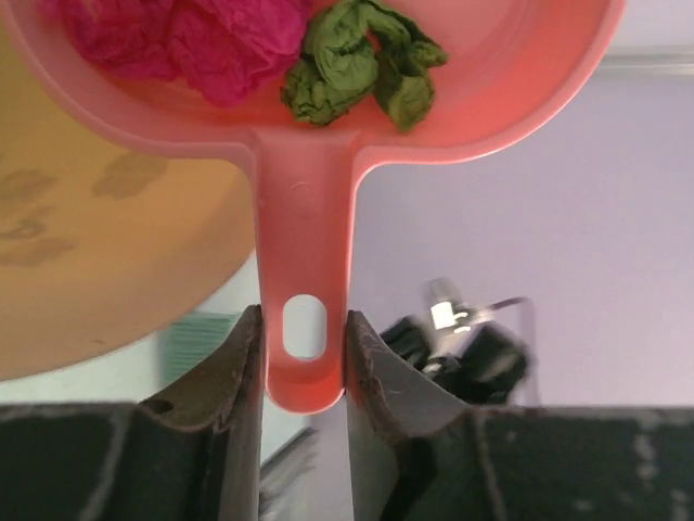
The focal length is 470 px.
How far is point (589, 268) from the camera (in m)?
0.76
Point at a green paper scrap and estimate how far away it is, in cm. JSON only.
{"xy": [342, 73], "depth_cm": 12.1}
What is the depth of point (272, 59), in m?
0.12
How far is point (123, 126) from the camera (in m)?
0.12
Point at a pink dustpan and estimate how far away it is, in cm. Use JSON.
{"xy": [526, 46], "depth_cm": 11.9}
